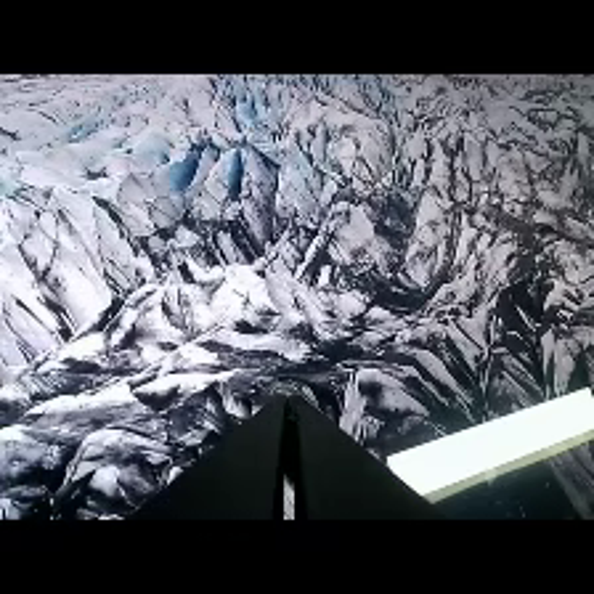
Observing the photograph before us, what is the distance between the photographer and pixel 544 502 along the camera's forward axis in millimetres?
638

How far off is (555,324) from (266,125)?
380 mm

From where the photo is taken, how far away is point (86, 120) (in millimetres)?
571

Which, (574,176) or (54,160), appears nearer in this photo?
(54,160)

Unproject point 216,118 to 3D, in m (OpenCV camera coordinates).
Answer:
(-0.060, -0.185, 0.619)

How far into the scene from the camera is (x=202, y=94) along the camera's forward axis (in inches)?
24.32

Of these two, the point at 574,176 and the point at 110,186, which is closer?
the point at 110,186

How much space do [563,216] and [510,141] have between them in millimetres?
108

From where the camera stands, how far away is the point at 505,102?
0.764 meters

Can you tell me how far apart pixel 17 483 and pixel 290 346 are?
0.251m

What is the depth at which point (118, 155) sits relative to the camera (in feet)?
1.892

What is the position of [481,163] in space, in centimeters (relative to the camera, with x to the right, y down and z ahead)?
(23.3, -16.6, 72.8)

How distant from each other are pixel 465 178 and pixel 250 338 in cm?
32.5

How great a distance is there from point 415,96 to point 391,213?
0.151 m

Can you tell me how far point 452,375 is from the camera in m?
0.635

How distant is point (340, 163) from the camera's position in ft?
2.159

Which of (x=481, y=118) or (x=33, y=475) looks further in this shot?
(x=481, y=118)

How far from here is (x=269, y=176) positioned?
2.050 ft

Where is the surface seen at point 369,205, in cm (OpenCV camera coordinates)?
(9.5, -10.6, 65.8)

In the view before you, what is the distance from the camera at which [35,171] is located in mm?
545

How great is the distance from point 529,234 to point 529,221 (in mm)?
17
